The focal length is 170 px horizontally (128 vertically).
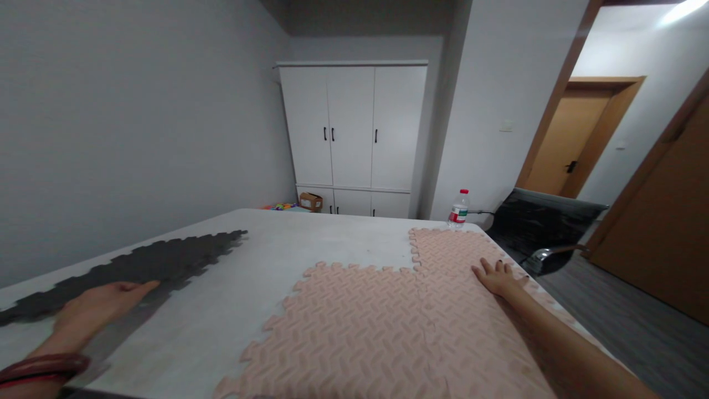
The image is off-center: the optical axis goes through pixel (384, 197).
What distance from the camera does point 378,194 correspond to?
1640 millimetres

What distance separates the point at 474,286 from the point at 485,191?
45.73 inches

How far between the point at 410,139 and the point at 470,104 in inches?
18.83

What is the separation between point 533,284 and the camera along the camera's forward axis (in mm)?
441

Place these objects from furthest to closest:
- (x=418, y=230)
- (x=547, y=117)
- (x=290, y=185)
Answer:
(x=290, y=185), (x=547, y=117), (x=418, y=230)

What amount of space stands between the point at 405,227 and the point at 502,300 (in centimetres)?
43.4

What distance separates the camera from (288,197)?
1819 mm

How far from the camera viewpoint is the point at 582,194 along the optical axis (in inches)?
113.75

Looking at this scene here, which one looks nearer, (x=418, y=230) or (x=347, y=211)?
(x=418, y=230)

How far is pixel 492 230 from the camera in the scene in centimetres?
140.0

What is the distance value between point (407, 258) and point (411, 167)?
1133mm

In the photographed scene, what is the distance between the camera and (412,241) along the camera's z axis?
64.0 cm

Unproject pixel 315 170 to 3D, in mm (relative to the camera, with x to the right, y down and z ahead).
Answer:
(-657, -336, 1643)

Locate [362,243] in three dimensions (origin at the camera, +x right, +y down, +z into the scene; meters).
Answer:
(-0.079, 0.223, 0.617)

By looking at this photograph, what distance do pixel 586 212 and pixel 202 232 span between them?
1742 millimetres

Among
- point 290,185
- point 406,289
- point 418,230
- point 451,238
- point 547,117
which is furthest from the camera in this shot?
point 290,185

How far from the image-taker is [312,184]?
171.8cm

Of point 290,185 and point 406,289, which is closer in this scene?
point 406,289

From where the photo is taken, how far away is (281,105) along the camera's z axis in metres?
1.410

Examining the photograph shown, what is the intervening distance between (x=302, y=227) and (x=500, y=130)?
1.499 metres

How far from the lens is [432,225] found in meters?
0.791

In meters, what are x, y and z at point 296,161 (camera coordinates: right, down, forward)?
(-0.830, -0.437, 1.636)

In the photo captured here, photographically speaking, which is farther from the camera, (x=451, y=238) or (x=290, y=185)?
(x=290, y=185)
